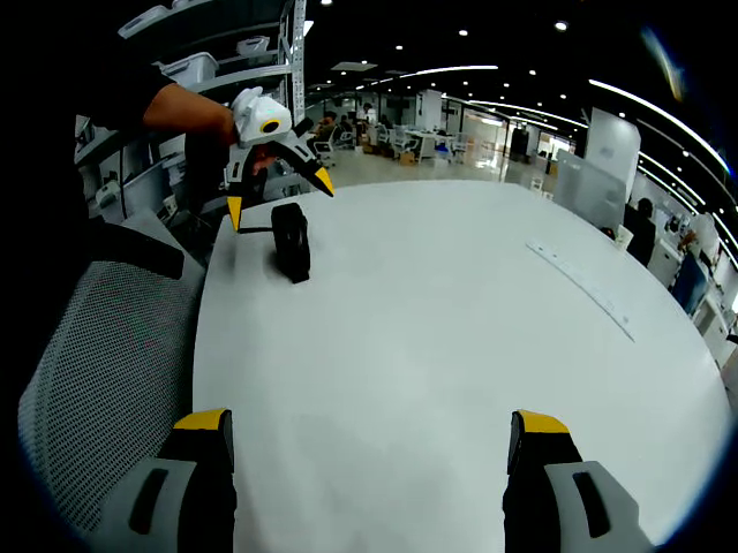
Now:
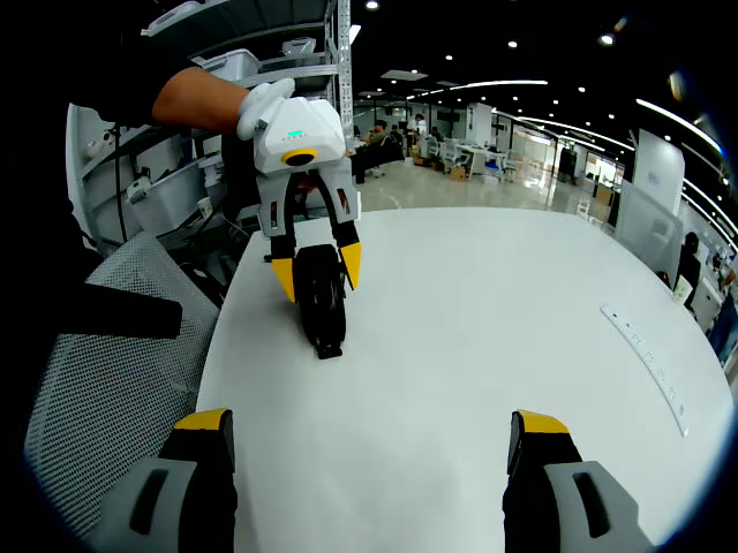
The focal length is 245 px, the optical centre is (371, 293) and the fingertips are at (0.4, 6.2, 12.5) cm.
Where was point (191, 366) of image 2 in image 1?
[181, 331]
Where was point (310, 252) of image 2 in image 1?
[282, 209]
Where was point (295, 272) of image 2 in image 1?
[273, 219]
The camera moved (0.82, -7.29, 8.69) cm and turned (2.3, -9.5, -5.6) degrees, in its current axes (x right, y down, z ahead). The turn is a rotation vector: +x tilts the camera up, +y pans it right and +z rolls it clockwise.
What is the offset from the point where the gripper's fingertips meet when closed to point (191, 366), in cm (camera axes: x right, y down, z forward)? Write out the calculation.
In image 1: (181, 331)
Lens distortion: too large to triangulate
Depth: about 23.4 cm
Right of the camera: about -22.4 cm
Down from the camera: about 9.2 cm
Offset = (right, down, depth) - fingertips = (-22.4, 9.2, 23.4) - (0.4, 6.2, 12.5) = (-22.8, 3.0, 10.9) cm
If I closed now, would that point be between the fingertips? no
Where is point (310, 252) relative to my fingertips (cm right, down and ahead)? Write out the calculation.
In image 1: (282, 209)
Lens distortion: too large to triangulate
Depth: about 23.3 cm
Right of the camera: about -6.0 cm
Down from the camera: about -4.0 cm
Offset = (right, down, depth) - fingertips = (-6.0, -4.0, 23.3) - (0.4, 6.2, 12.5) = (-6.4, -10.2, 10.8) cm
If I closed now, would that point be between the fingertips? no
